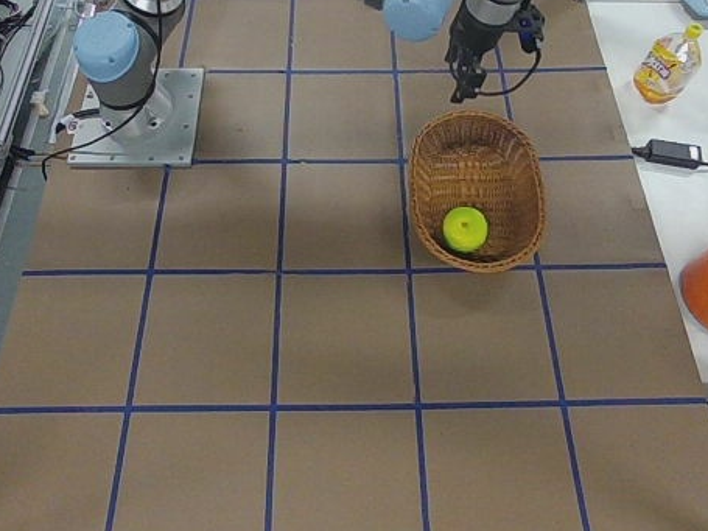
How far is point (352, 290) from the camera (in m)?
1.046
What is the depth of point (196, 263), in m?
1.072
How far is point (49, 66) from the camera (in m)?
2.369
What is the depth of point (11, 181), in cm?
206.6
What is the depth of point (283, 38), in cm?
134.9
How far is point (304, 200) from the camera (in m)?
1.138
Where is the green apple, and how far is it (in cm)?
(466, 229), 101.0 cm
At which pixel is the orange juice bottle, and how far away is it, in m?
(671, 58), 1.263 m
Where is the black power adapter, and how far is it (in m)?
(674, 153), 1.255 m
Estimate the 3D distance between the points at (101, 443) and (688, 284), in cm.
108.8
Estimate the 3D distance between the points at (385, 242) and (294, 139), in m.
0.298
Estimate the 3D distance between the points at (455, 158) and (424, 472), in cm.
58.1
